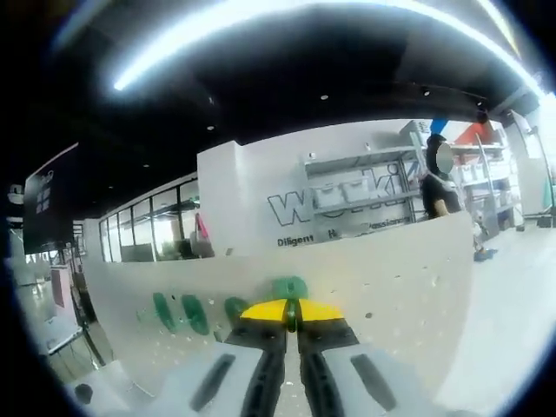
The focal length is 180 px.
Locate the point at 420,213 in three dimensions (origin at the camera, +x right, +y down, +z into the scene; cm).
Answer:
(195.8, -0.2, 223.3)

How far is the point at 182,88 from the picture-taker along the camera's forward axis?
1425 millimetres

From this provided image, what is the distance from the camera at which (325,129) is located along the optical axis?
8.591 ft

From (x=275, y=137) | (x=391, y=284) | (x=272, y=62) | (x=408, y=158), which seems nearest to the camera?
(x=391, y=284)

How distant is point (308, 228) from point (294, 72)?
2051 millimetres

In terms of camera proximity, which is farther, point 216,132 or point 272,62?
point 216,132

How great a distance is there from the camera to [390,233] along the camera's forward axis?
0.391 feet

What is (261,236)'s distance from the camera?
2.723 metres

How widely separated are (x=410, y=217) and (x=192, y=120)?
3.393 meters

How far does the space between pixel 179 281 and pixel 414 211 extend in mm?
2884

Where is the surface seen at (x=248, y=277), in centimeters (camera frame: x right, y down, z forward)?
(-3.1, 4.9, 13.2)

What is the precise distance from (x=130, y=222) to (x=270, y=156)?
4.647m

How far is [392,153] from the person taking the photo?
1.982m

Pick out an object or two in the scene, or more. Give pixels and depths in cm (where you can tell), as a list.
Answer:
- green hook (289, 287): 12.1 cm
- plate (409, 278): 11.4 cm
- standing person (439, 191)

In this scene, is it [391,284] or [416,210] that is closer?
[391,284]

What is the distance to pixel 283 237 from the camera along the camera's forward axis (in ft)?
8.744

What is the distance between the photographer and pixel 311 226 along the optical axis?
2597mm

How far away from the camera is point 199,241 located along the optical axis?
2.495 m
